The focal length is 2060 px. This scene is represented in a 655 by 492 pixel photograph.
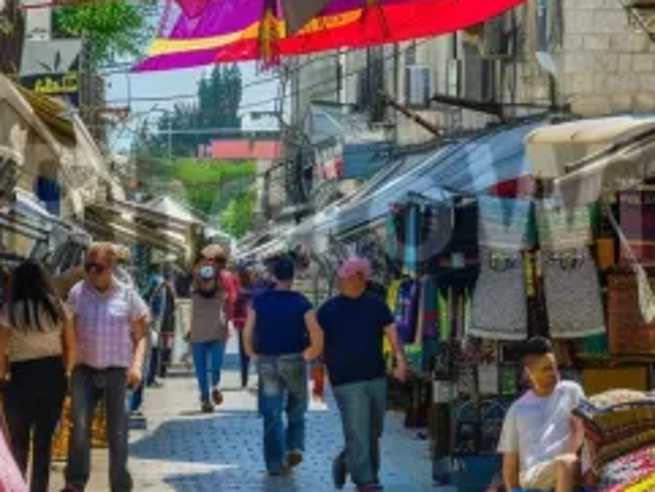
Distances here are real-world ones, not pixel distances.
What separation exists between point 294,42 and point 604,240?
4072mm

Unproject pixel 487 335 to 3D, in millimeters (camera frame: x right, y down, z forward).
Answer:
(1233, 690, 15853)

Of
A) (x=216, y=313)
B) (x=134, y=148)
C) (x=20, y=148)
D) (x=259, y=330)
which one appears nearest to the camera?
(x=20, y=148)

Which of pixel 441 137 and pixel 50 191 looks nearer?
pixel 50 191

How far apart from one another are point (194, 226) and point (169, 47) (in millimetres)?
19356

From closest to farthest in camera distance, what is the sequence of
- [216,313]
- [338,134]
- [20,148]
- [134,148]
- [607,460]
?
[20,148]
[607,460]
[216,313]
[338,134]
[134,148]

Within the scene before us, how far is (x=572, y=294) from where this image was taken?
15.7m

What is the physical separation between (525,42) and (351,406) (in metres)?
14.1

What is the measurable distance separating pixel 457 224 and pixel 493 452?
215 cm

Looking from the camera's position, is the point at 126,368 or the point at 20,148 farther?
the point at 126,368

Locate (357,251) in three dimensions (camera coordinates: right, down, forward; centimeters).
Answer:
(46, 8, 3148)

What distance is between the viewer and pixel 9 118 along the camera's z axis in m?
9.21

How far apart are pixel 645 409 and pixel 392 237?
332 inches

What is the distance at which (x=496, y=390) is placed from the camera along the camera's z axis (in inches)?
637

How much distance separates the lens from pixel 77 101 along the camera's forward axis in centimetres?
3105

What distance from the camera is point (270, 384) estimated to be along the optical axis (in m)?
16.7

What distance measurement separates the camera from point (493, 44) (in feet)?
102

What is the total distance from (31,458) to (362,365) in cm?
282

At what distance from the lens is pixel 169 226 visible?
30.2 metres

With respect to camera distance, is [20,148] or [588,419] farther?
[588,419]

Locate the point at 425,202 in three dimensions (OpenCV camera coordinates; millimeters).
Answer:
(826, -367, 17387)

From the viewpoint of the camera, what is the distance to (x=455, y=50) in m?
37.4

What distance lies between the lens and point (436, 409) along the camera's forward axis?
17.1 meters
